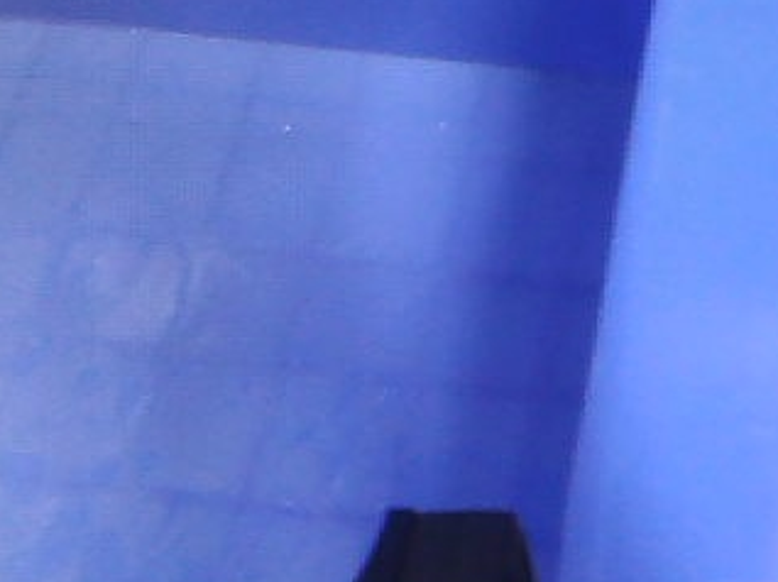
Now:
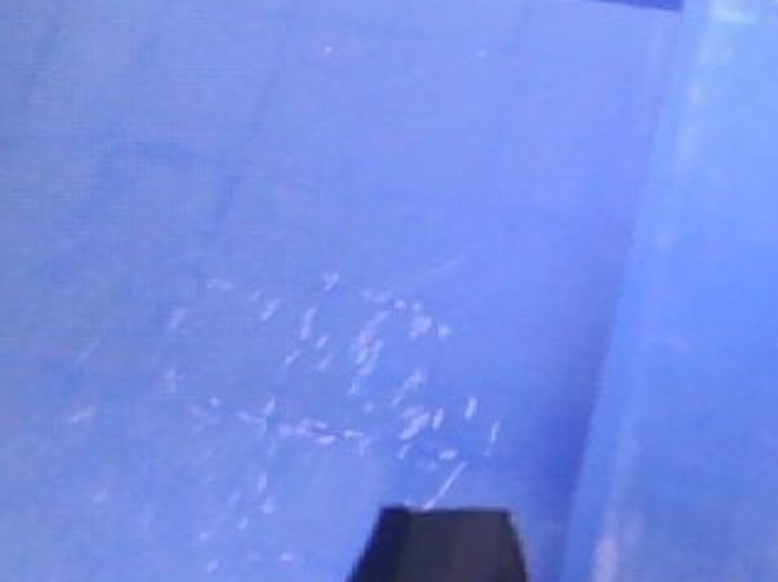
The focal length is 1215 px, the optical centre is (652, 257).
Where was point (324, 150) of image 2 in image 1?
[293, 227]
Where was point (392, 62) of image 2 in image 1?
[360, 138]
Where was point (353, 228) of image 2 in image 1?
[325, 305]
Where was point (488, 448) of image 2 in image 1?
hidden
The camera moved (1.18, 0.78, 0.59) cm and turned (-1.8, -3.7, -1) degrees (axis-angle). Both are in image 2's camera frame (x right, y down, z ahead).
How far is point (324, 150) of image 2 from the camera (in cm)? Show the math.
In image 1: (293, 227)
Lens distortion: small
With the camera's turn undone = (293, 227) rotated by (1.8, 3.7, 1) degrees = (377, 184)
Disparity in x = 377 − 324 = 53 px
Pixels from centre = 377 − 652 = -275 px
Depth = (focal length × move right − pixels from centre × move ahead) / disparity = (1215 × 1.18 − (-275) × 0.59) / 53 = (1433.7 − (-162.25)) / 53 = 1595.95 / 53 = 30.1 cm
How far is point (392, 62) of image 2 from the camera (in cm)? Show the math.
In image 1: (360, 138)
Lens distortion: small
With the camera's turn undone = (360, 138) rotated by (1.8, 3.7, 1) degrees = (443, 97)
Disparity in x = 443 − 392 = 51 px
Pixels from centre = 443 − 652 = -209 px
Depth = (focal length × move right − pixels from centre × move ahead) / disparity = (1215 × 1.18 − (-209) × 0.59) / 51 = (1433.7 − (-123.31)) / 51 = 1557.01 / 51 = 30.5 cm
